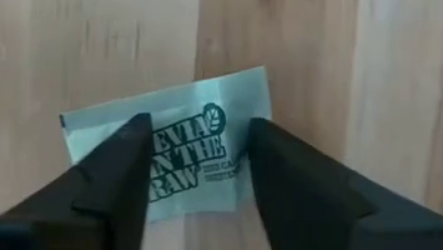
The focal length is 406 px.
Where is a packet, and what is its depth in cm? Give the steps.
Position in the image: (174, 152)
Edges: (161, 90), (190, 213)
Apparent span = √((190 − 161)² + (213 − 90)²) = 126 px
Physical span ≈ 3.6 cm
Depth = focal length × physical span / apparent span = 406 × 3.6 / 126 = 11.6 cm
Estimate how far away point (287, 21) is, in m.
0.111
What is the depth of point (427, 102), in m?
0.117
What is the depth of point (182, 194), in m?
0.113
